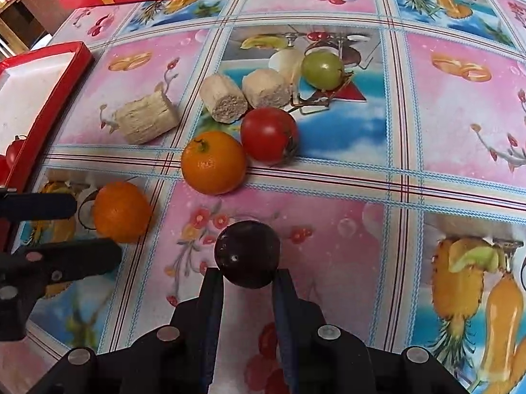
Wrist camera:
Q: Please say whether the orange at (214, 162) is too wide for gripper fingers that open to 5 centimetres.
A: Nope.
Q: in the photo, does the green fruit at (321, 66) have to go down or up to get to the orange at (214, 162)?
A: down
Q: To drag the green fruit at (321, 66) across to the red tomato at (267, 129), does it go up or down in the image?
A: down
Q: Which horizontal direction in the frame leads the orange at (214, 162) to the green fruit at (321, 66)?
A: right
Q: Is the red tomato at (267, 129) too wide for gripper fingers that max out at 5 centimetres?
A: Nope.
